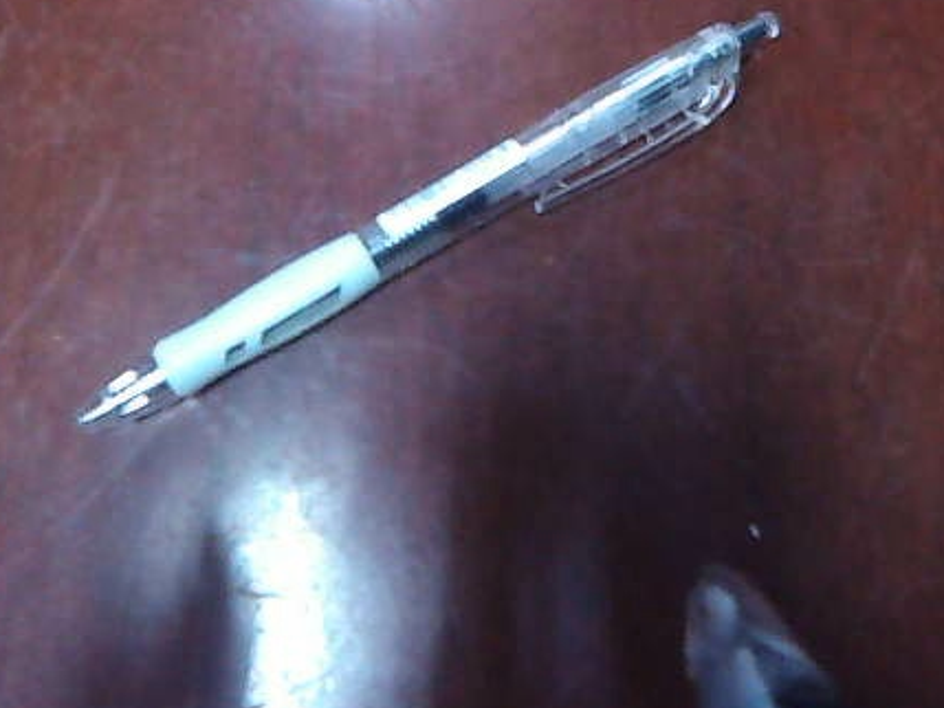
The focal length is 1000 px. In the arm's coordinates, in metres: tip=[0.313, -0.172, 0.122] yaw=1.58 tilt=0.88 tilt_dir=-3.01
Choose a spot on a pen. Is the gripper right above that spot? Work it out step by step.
Pen: at (637, 115)
Where the gripper would land: (412, 608)
Error right in the image ≈ 0.040 m
Error up in the image ≈ 0.085 m
Image right, in the arm's axes = (cos(yaw), sin(yaw)) = (cos(1.58), sin(1.58)) = (-0.009, 1.000)
Image up, in the arm's axes = (-sin(yaw), cos(yaw)) = (-1.000, -0.009)
Move = error right × image right + error up × image up = 0.040 × (-0.009, 1.000) + 0.085 × (-1.000, -0.009) = (-0.085, 0.039) m
Goal = tip + move = (0.313, -0.172) + (-0.085, 0.039) = (0.228, -0.133) m
Length of the move = √((-0.085)² + 0.039²) = 0.094 m
Lined up (within 0.02 m)? 0.094 ≥ 0.02, so no
